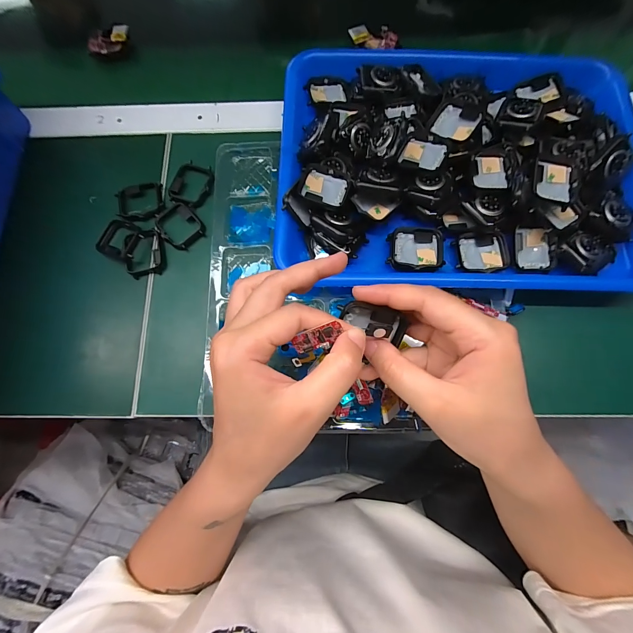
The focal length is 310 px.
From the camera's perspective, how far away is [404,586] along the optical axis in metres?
0.213

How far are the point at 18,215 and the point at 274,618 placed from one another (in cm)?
43.2

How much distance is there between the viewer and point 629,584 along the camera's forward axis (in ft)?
0.731

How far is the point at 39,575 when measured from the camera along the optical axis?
1.667 ft

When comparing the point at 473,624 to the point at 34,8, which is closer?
the point at 473,624

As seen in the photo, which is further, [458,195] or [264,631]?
[458,195]

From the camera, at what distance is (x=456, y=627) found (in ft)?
0.599

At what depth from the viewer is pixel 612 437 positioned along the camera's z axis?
0.523 m

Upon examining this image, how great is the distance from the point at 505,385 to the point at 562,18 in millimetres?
935

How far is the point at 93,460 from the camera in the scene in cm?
64.5

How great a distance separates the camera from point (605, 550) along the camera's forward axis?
218 mm

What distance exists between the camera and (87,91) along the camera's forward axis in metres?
1.119

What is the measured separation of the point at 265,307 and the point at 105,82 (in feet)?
4.955

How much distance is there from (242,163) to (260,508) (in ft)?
1.259

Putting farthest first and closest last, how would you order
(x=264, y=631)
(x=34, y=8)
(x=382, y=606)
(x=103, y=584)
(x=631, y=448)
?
1. (x=34, y=8)
2. (x=631, y=448)
3. (x=103, y=584)
4. (x=382, y=606)
5. (x=264, y=631)

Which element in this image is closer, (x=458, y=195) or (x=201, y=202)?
(x=458, y=195)

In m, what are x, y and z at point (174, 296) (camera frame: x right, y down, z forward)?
(-0.136, -0.020, 0.302)

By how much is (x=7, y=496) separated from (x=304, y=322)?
2.615 feet

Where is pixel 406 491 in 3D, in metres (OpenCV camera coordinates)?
(0.097, 0.189, 0.340)

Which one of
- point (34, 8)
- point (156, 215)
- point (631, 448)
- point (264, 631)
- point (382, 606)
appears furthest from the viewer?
point (34, 8)

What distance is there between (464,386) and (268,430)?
0.104 meters

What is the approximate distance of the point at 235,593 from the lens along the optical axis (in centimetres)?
20.4

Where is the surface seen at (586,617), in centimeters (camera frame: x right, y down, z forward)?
(17.5, 19.5, 20.3)
